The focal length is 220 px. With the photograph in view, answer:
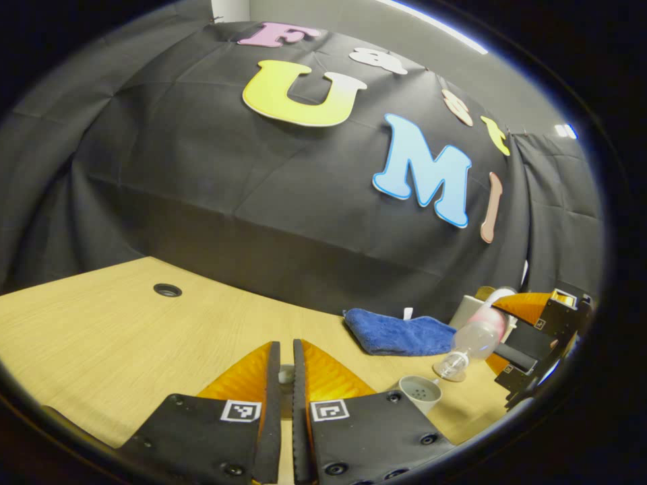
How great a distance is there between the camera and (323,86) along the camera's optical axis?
1.639 ft

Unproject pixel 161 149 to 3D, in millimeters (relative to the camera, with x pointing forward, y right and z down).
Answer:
(385, -397, -280)

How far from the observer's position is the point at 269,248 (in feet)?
1.65

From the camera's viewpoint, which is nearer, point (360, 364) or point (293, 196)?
point (360, 364)

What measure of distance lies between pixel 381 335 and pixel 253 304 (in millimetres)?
289

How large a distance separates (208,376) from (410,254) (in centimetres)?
56.5

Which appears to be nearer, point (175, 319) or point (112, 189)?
point (175, 319)

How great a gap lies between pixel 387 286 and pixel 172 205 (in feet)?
2.03

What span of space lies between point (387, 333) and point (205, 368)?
1.237ft

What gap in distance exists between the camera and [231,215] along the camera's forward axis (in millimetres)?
474

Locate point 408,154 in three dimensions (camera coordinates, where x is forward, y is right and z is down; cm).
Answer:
(56.7, 26.6, -29.6)

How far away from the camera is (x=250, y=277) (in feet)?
1.65

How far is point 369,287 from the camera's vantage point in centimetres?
56.3

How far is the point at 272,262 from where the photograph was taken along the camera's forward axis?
1.671ft

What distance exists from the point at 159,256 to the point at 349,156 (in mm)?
594

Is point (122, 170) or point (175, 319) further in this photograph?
point (122, 170)

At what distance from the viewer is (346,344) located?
1.267 feet

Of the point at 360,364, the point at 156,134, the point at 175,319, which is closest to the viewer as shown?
the point at 175,319

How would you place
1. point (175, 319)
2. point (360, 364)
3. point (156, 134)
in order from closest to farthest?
point (175, 319), point (360, 364), point (156, 134)

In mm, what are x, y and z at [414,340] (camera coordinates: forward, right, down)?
(432, 227, 256)

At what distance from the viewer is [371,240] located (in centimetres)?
55.1

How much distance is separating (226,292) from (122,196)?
1.361 ft

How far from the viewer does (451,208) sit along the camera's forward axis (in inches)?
23.50
